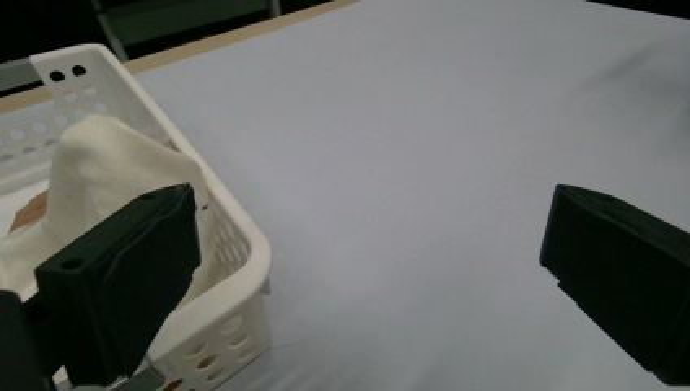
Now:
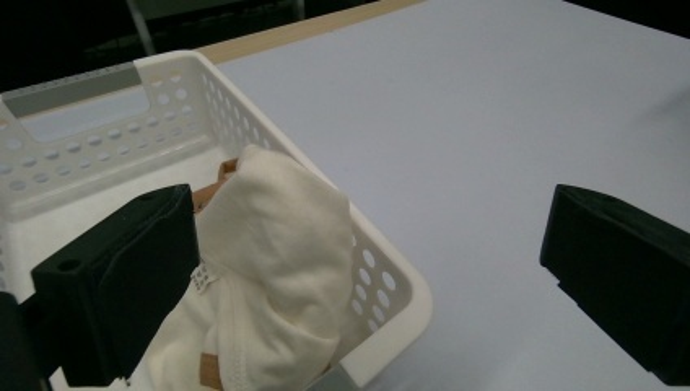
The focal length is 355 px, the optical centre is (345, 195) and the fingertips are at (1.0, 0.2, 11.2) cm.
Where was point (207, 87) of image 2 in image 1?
[113, 82]
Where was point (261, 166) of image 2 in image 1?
[84, 129]
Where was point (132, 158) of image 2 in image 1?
[43, 160]
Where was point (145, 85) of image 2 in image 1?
[46, 80]
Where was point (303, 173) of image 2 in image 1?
[128, 133]
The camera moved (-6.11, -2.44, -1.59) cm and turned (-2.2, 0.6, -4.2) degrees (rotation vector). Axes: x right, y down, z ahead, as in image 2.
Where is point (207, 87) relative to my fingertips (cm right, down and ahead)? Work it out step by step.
Match in image 1: (113, 82)
Lens distortion: small
With the camera's turn undone = (113, 82) rotated by (2.2, -0.6, 4.2) degrees = (114, 49)
Parallax in x = 114 - 207 = -93 px
Pixels from centre = 114 - 345 = -231 px
Depth = (focal length × move right - pixels from centre × move ahead) / parallax = (355 × (-6.11) - (-231) × (-1.59)) / (-93) = (-2169.05 - 367.29) / (-93) = -2536.34 / (-93) = 27.3 cm
Right of the camera = (x - centre x) × depth / focal length = (207 - 345) × 27.3 / 355 = -10.6 cm
Down from the camera = (y - centre y) × depth / focal length = (87 - 195) × 27.3 / 355 = -8.3 cm
From the fingertips = (right, down, depth) - fingertips = (-10.6, -8.3, 27.3) - (1.0, 0.2, 11.2) = (-11.6, -8.5, 16.1) cm
Would closing now pinch that exact spot? no
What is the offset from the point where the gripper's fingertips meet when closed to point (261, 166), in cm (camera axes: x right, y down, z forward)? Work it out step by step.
Match in image 1: (84, 129)
Lens distortion: small
With the camera's turn undone = (84, 129) rotated by (2.2, -0.6, 4.2) degrees = (82, 95)
Parallax in x = 82 - 261 = -179 px
Pixels from centre = 82 - 345 = -263 px
Depth = (focal length × move right - pixels from centre × move ahead) / parallax = (355 × (-6.11) - (-263) × (-1.59)) / (-179) = (-2169.05 - 418.17) / (-179) = -2587.22 / (-179) = 14.5 cm
Right of the camera = (x - centre x) × depth / focal length = (261 - 345) × 14.5 / 355 = -3.4 cm
Down from the camera = (y - centre y) × depth / focal length = (166 - 195) × 14.5 / 355 = -1.2 cm
From the fingertips = (right, down, depth) - fingertips = (-3.4, -1.2, 14.5) - (1.0, 0.2, 11.2) = (-4.4, -1.4, 3.3) cm
Would closing now pinch that exact spot? no
